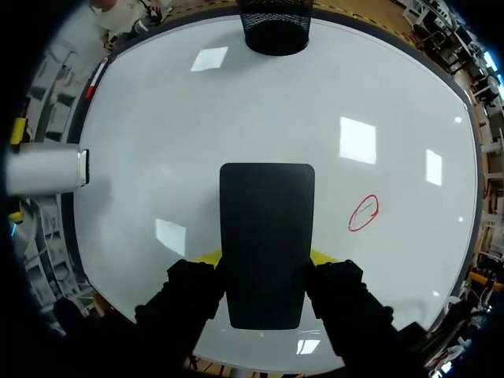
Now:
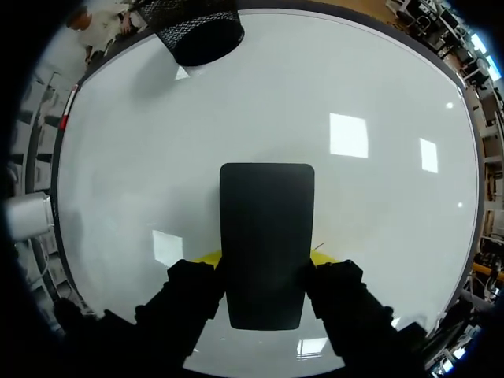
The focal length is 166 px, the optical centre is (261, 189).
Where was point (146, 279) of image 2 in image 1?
[198, 243]
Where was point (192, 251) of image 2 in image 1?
hidden
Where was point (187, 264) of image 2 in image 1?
on the gripper
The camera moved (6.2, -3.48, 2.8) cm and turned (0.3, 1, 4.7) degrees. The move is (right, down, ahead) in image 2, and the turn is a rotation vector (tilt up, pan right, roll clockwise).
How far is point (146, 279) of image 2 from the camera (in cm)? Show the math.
Match in image 1: (198, 243)
Lens distortion: too large to triangulate
Depth by eye ≈ 12.7 cm
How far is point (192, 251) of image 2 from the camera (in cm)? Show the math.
Match in image 1: hidden, so can't triangulate
Depth by eye ≈ 12.2 cm
